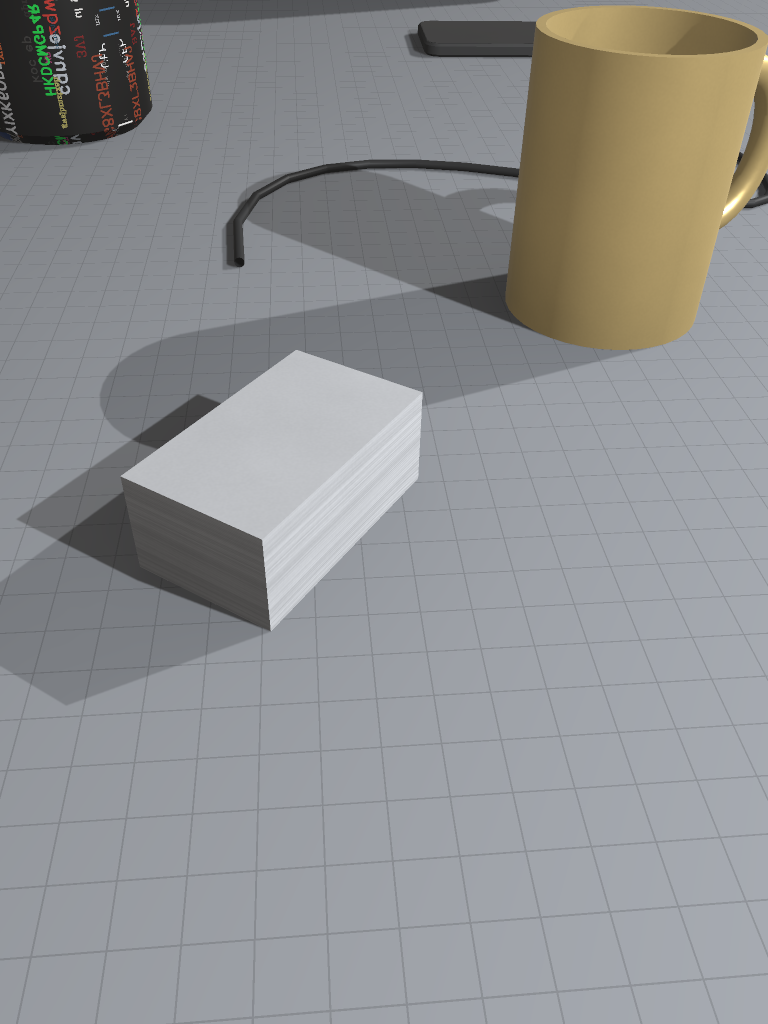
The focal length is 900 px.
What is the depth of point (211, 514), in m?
0.19
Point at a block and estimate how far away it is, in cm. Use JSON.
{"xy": [274, 485], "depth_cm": 19.6}
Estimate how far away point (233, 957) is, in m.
0.15
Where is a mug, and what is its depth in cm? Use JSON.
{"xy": [632, 169], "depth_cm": 26.2}
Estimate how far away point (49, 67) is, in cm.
42.0
